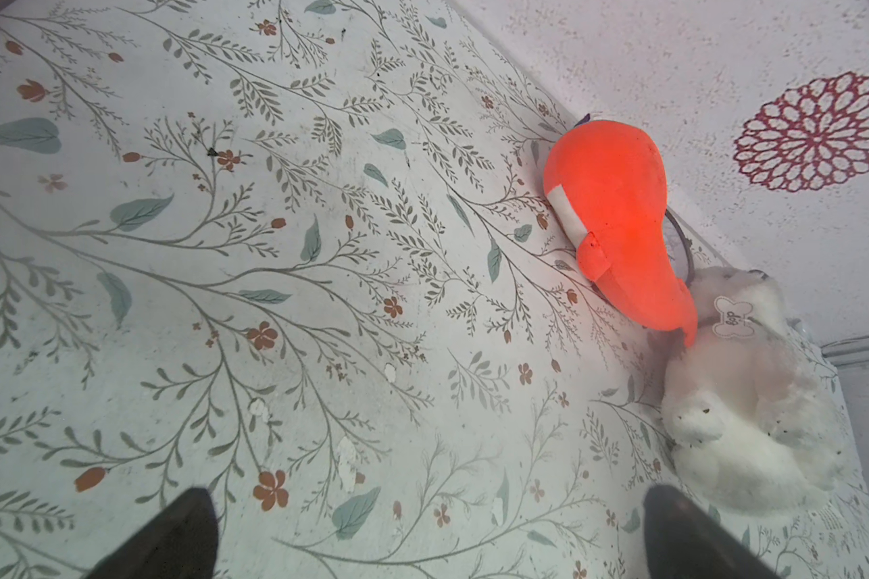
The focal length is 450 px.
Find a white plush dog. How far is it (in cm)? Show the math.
Position in the image: (751, 415)
Endpoints: (664, 423), (811, 369)
Apparent size = √((811 - 664)² + (423 - 369)²) = 157 px
Real size ≈ 12.7 cm
Depth = focal length · real size / apparent size = 450 · 12.7 / 157 = 36.4 cm
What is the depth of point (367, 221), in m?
0.32
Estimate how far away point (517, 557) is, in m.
0.30
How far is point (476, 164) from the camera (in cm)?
40.7
